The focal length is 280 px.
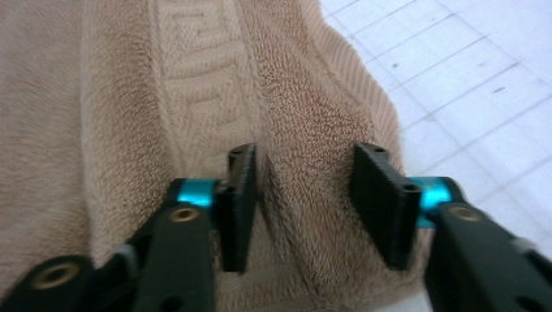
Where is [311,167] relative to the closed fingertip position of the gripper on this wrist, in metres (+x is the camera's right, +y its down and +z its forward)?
(0.004, -0.003, -0.012)

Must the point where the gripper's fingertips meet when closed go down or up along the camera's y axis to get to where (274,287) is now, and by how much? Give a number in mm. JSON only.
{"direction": "down", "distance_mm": 36}

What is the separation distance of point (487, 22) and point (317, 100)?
0.326ft

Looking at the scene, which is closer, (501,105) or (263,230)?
(263,230)

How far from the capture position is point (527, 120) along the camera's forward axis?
11.5cm

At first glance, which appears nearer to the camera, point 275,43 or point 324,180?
point 324,180

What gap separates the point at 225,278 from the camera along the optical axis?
0.294 ft

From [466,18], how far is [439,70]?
36 mm

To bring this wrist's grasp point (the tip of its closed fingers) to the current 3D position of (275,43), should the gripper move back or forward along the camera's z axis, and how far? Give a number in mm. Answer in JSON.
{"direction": "forward", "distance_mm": 24}

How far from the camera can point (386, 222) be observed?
7.6cm

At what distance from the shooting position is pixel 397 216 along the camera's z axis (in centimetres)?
7.1

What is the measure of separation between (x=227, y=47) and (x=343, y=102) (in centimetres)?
6.8

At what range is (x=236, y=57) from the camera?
0.14m

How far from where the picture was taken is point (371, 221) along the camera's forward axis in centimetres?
8.3

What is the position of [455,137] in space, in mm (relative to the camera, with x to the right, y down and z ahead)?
(74, -8, 117)

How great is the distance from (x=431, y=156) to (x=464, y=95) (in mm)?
34

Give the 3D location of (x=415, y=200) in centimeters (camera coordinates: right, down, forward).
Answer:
(3.4, 1.1, 6.9)

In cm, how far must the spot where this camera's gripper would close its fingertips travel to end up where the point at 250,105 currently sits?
3.5

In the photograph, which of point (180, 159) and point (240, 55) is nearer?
point (180, 159)

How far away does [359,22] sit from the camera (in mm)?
150

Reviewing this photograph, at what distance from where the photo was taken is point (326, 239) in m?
0.09

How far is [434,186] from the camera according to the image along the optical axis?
7.6 cm

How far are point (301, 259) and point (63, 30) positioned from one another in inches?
8.03

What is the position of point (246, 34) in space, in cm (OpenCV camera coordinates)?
(-1.5, -6.1, 14.3)

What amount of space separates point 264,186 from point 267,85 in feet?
0.16
